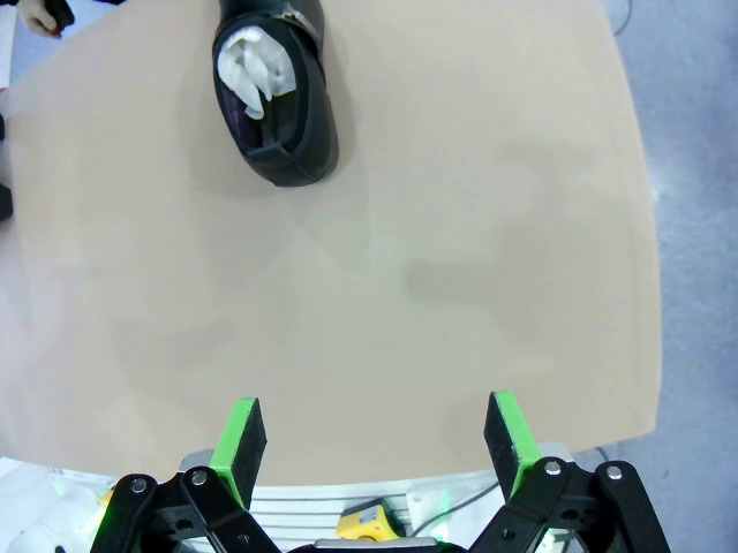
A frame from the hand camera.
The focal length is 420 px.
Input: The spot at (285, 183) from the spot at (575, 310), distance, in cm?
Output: Roughly 27.6 cm
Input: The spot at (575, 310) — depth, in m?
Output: Roughly 0.350 m
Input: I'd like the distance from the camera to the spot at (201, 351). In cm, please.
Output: Roughly 41.2 cm
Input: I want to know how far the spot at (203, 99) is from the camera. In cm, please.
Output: Roughly 36.3 cm
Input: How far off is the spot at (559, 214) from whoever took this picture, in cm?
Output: Roughly 33.7 cm
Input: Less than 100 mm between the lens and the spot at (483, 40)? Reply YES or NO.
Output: NO
